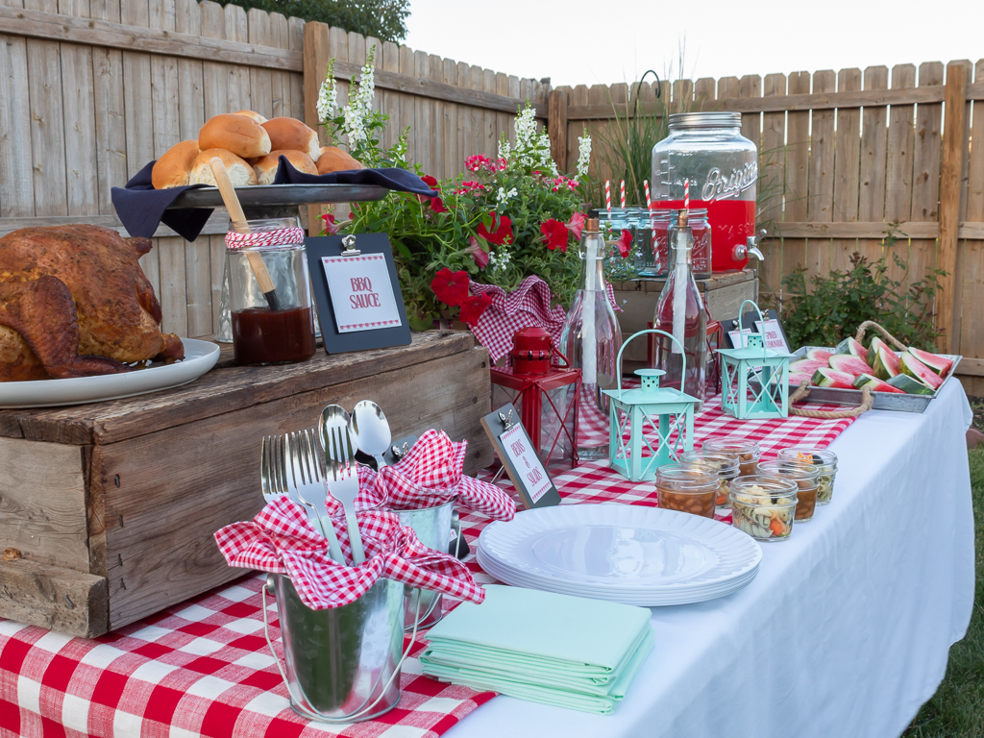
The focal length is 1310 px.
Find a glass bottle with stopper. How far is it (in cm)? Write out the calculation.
Location: (593, 343)
Opposite edges: (591, 217), (593, 457)
Apparent span = sqrt((593 - 591)**2 + (457 - 217)**2) = 240 px
Real span ~ 31.3 cm
Distance from the camera = focal length * real span / apparent span = 1310 * 31.3 / 240 = 170.8 cm
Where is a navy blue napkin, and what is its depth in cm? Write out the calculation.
Location: (191, 221)
Opposite edges: (117, 209), (415, 174)
Apparent span = sqrt((415 - 117)**2 + (209 - 174)**2) = 300 px
Real span ~ 33.5 cm
Distance from the camera = focal length * real span / apparent span = 1310 * 33.5 / 300 = 146.3 cm
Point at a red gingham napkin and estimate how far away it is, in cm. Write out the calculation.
Location: (332, 578)
Opposite edges: (215, 536), (483, 589)
Apparent span = sqrt((483 - 215)**2 + (589 - 536)**2) = 273 px
Real span ~ 22.3 cm
Distance from the camera = focal length * real span / apparent span = 1310 * 22.3 / 273 = 107.0 cm
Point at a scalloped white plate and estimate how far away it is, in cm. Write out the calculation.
Location: (620, 554)
Opposite edges: (479, 546), (760, 560)
Apparent span = sqrt((760 - 479)**2 + (560 - 546)**2) = 281 px
Real span ~ 28.4 cm
Distance from the camera = focal length * real span / apparent span = 1310 * 28.4 / 281 = 132.4 cm
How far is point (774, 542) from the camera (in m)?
1.39
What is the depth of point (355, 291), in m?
1.53
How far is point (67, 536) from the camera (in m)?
1.20
